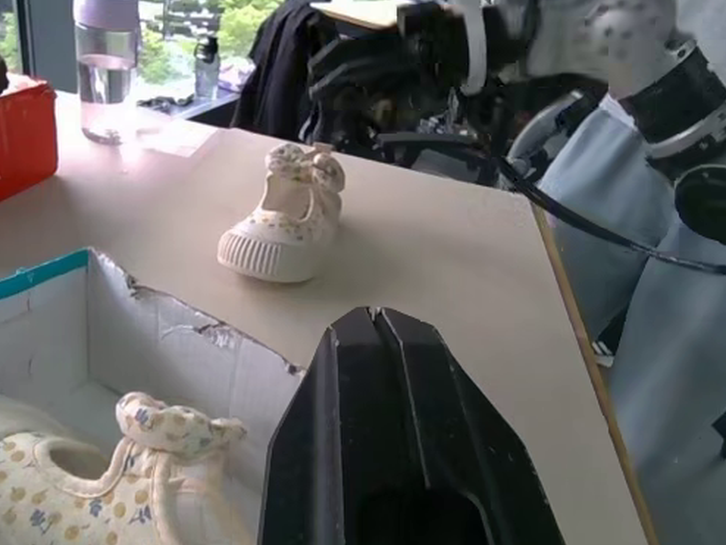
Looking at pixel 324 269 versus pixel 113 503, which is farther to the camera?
pixel 324 269

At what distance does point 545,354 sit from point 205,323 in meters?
0.284

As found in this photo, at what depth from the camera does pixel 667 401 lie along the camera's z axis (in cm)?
84.3

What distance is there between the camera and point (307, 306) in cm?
44.1

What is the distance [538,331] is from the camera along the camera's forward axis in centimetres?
47.5

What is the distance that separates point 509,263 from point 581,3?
0.250 m

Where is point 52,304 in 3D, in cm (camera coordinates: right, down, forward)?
(-15.5, 1.6, 28.0)

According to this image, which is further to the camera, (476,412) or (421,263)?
(421,263)

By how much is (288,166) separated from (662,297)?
610 mm

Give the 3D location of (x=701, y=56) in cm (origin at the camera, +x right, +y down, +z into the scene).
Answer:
(21.7, -13.9, 39.2)

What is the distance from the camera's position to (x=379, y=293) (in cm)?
47.7

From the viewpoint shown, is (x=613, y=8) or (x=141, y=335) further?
(x=613, y=8)

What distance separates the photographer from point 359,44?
0.418 meters

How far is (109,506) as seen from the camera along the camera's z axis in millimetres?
192

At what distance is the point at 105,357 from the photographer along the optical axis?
0.313 meters

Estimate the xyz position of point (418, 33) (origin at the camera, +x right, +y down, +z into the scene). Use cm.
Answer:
(3.6, -15.8, 39.5)

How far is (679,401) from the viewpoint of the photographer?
2.738 feet

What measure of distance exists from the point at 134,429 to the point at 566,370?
33.3 cm

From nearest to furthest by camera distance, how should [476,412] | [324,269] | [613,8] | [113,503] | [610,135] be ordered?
[476,412]
[113,503]
[613,8]
[324,269]
[610,135]

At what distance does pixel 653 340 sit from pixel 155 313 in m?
0.775

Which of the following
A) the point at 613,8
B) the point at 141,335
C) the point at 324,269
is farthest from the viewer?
the point at 324,269

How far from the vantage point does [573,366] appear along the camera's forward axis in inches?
17.47

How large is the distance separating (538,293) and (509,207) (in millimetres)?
215
